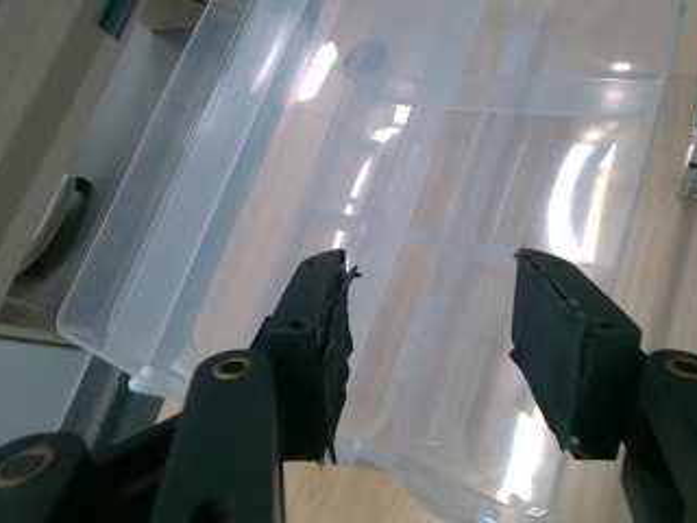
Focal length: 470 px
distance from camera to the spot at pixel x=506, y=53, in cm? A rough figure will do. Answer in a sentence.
The distance from the camera to the spot at pixel x=506, y=53 is 39 cm.
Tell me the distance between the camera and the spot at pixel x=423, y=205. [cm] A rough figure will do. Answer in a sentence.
The estimated depth of the spot at pixel x=423, y=205 from the camera is 39 cm.
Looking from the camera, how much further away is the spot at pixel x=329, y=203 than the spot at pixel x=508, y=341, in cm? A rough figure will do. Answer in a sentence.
The range offset of the spot at pixel x=329, y=203 beyond the spot at pixel x=508, y=341 is 11 cm.
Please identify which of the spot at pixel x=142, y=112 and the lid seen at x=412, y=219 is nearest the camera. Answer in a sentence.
Of the spot at pixel x=142, y=112 and the lid seen at x=412, y=219, the lower depth value goes to the lid seen at x=412, y=219.
